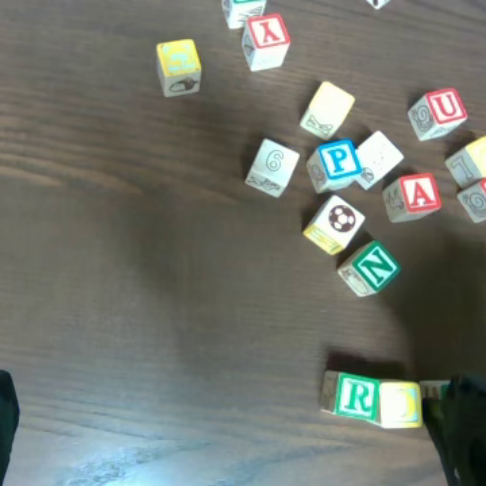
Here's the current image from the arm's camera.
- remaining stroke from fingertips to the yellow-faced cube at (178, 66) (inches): 11.6
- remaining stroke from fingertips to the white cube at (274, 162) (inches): 10.0
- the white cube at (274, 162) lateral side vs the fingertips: right
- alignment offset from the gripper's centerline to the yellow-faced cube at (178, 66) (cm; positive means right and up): [-3.6, 4.6]
